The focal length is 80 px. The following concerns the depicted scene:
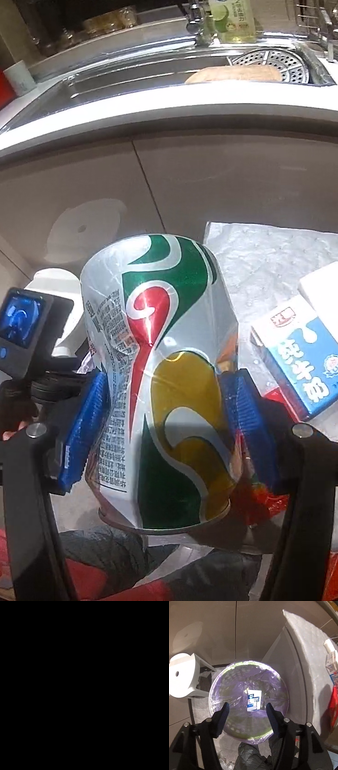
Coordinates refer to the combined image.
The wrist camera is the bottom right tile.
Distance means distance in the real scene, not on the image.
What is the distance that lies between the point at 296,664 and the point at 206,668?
0.85 metres

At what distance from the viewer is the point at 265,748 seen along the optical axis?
74.4 centimetres

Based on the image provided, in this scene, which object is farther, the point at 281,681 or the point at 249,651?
the point at 249,651

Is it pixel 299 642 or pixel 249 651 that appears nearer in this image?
pixel 299 642

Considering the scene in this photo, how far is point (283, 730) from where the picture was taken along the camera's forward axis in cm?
7.0

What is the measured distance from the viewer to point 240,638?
1.232ft

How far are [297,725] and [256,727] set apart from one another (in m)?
0.24

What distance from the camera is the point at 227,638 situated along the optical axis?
0.35 meters

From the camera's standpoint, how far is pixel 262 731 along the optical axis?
250 mm

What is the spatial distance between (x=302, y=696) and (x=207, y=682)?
0.84 meters

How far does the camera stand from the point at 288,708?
0.26m

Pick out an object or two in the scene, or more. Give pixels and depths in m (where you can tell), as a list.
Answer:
- red packet (333,706)
- beige cabinet fronts (223,633): 0.313 m
- round trash bin (282,684): 0.256 m
- white stool (180,676): 0.308 m

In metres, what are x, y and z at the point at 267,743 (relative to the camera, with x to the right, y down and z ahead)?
(0.182, 0.678, 0.760)

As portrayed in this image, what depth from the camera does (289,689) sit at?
246mm

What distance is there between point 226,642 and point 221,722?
1.453ft

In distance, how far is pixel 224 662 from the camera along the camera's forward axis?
0.67 meters

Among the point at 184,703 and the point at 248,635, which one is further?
the point at 184,703

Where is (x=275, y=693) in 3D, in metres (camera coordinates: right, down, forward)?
(0.086, 0.032, 0.298)
